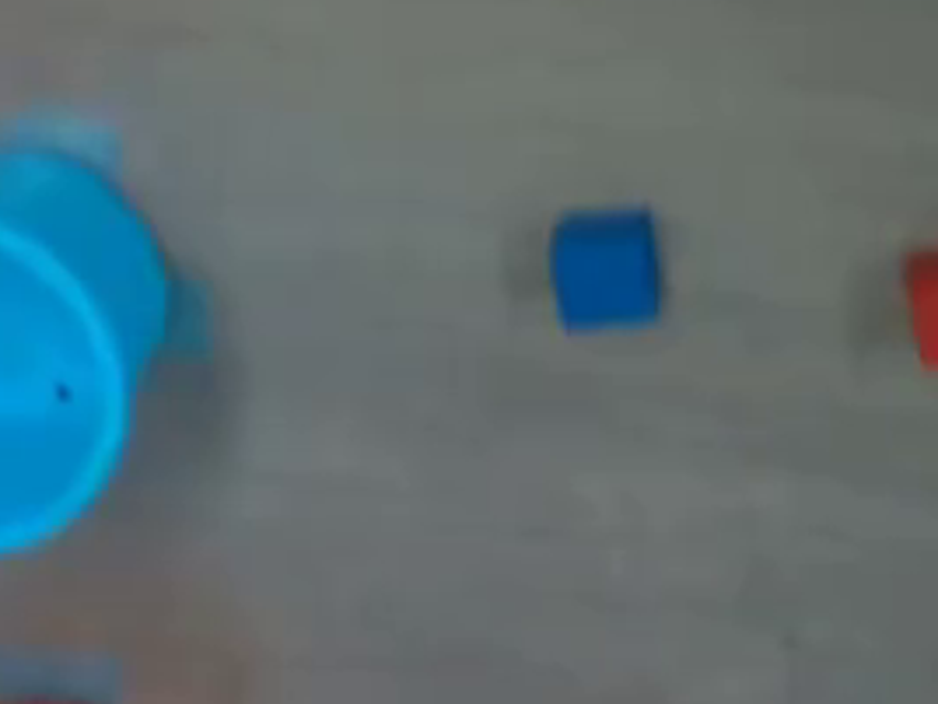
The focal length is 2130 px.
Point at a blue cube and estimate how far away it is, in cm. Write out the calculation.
Location: (600, 250)
Edge pixels: (605, 211), (605, 327)
Size in pixels = 327 - 211 = 116 px
Actual size ≈ 3.3 cm
Depth = focal length · actual size / size in pixels = 2130 · 3.3 / 116 = 60.6 cm
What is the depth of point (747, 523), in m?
0.625
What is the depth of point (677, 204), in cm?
59.3
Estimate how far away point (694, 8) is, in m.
0.573
